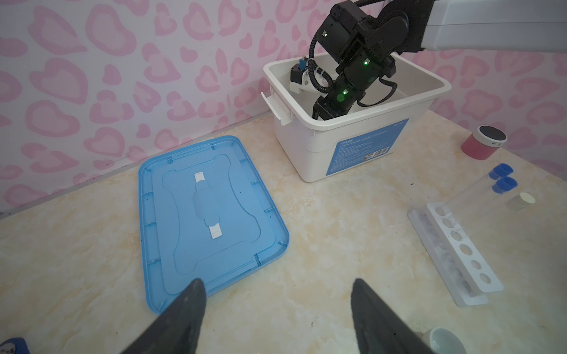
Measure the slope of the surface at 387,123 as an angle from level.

about 85°

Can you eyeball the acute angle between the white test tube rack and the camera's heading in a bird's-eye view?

about 14°

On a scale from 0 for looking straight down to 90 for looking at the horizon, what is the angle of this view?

about 40°

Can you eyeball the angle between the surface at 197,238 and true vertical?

about 90°

